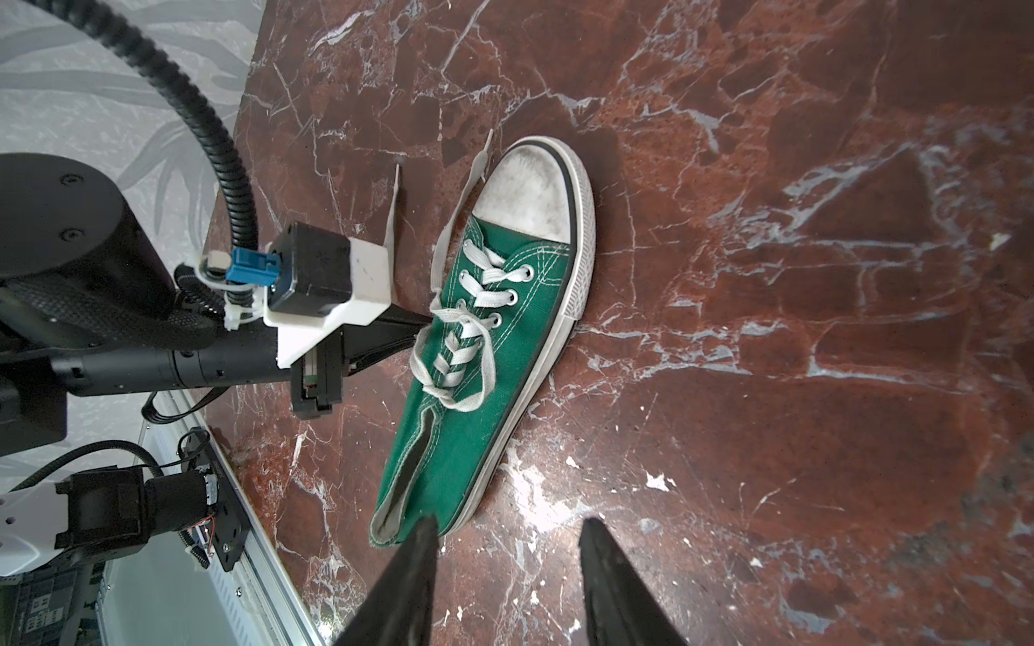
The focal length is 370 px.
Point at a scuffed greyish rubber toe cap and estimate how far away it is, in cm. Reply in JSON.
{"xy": [522, 203], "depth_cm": 21.3}
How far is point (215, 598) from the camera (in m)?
0.467
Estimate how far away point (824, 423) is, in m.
0.165
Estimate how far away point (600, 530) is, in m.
0.085
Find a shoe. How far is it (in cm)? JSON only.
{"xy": [508, 303], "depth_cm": 22.3}
